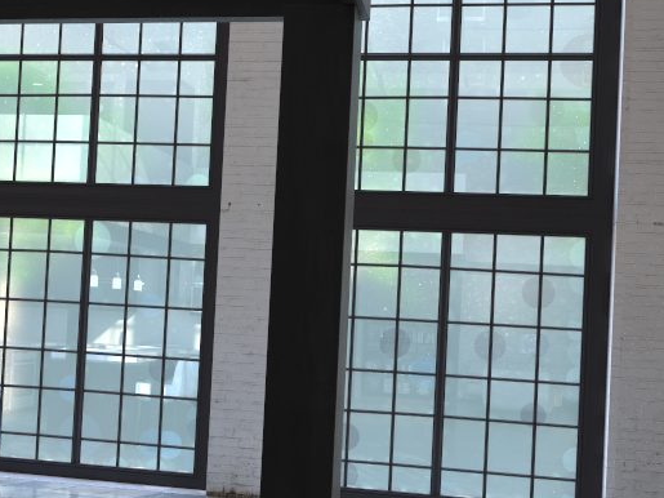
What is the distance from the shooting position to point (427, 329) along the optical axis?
9.24m

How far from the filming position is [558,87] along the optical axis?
30.3 ft

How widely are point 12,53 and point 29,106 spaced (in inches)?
19.9

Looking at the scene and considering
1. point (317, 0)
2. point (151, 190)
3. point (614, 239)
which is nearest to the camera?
point (317, 0)

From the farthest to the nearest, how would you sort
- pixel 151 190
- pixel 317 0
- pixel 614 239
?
pixel 151 190 > pixel 614 239 > pixel 317 0

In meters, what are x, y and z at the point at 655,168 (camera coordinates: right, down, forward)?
(2.37, -0.59, 8.79)

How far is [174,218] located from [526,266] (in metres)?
2.87

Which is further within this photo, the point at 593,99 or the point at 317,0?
the point at 593,99

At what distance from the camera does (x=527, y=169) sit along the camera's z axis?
9.22m

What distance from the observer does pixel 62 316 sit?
9640 mm

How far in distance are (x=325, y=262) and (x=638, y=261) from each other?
6643 mm

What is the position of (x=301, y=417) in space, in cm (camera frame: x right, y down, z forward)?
(-7, 37, 250)

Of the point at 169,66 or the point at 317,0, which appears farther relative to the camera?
the point at 169,66

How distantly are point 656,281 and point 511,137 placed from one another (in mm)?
1572

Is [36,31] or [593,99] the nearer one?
[593,99]

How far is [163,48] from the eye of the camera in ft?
31.7

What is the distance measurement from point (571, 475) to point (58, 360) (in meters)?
4.28

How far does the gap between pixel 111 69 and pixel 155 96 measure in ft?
1.55

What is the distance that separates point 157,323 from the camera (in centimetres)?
953

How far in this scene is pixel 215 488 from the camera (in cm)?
906

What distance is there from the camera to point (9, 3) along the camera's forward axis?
2.79 metres

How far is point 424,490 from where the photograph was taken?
9.17m

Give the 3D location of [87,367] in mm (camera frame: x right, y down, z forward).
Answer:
(-2085, 1007, 9583)
